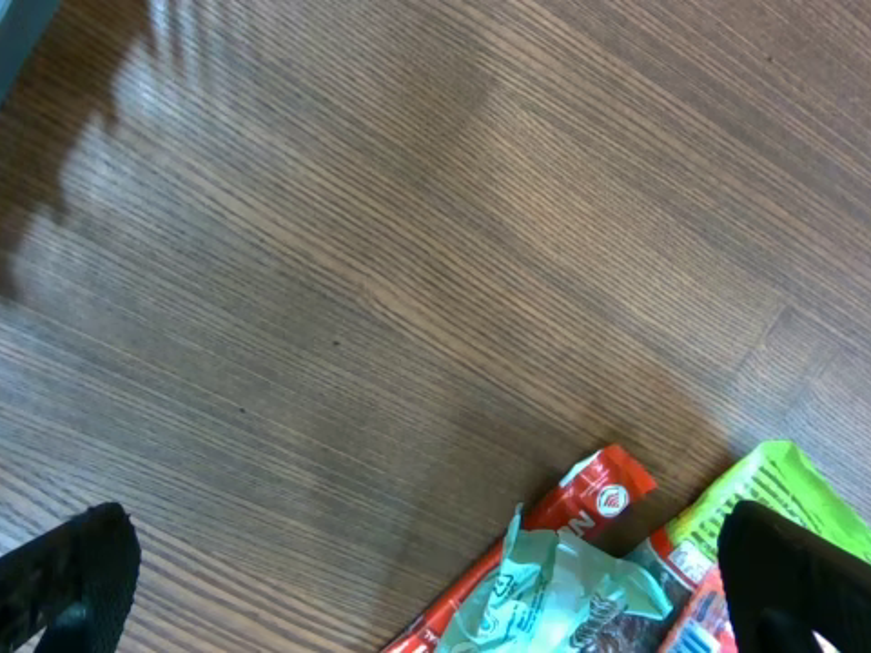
The gripper is lined up with the pale green packet at (561, 588) once it moves 4.8 centimetres to the right and 10.9 centimetres down.
